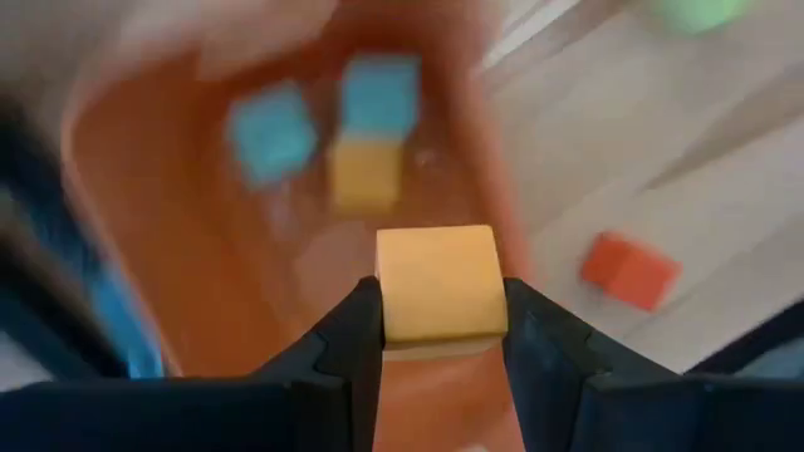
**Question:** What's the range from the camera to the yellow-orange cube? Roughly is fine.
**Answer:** about 4 in

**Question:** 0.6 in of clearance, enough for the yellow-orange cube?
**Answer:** no

